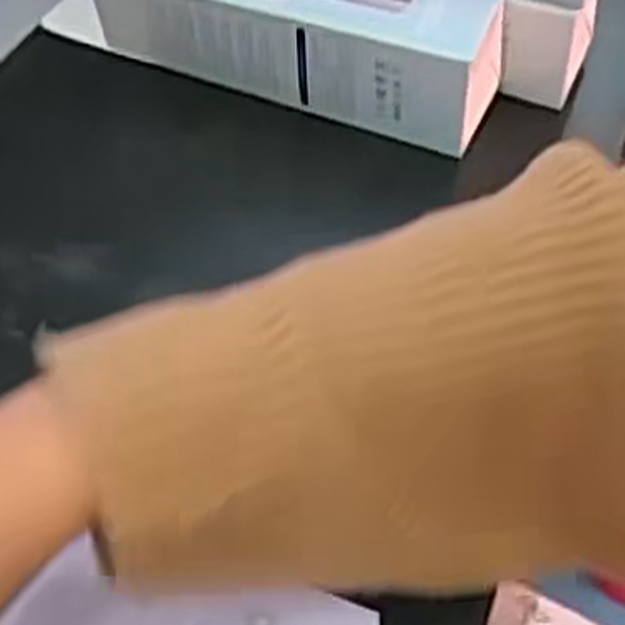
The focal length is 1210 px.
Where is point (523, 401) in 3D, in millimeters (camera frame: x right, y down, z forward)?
(60, 25, 342)

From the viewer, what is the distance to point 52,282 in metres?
0.49

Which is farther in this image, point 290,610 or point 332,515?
point 290,610

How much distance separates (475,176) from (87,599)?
28.7cm

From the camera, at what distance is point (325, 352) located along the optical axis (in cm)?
32.8

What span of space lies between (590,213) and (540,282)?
26 mm

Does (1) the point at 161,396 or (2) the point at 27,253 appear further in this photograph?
(2) the point at 27,253

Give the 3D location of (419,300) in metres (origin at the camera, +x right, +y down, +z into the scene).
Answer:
(0.030, -0.003, 0.337)

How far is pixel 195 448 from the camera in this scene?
12.29 inches

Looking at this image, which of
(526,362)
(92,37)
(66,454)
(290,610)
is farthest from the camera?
(92,37)

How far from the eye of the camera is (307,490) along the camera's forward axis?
0.33 meters

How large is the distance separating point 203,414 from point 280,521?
0.135ft

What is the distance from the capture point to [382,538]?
35.3cm

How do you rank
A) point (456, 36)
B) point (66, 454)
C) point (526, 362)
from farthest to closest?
point (456, 36), point (526, 362), point (66, 454)

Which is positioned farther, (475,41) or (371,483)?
(475,41)

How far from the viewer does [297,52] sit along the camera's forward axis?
55.5 centimetres

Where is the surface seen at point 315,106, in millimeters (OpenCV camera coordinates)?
(2, -99, 583)

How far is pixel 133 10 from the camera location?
22.98 inches

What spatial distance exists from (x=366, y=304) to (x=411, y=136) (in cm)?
25.6

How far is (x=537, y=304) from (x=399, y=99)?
24.5 centimetres

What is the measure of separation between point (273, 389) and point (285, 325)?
19mm

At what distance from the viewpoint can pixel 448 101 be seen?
54.8 cm

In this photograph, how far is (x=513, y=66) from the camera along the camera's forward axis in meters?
0.61
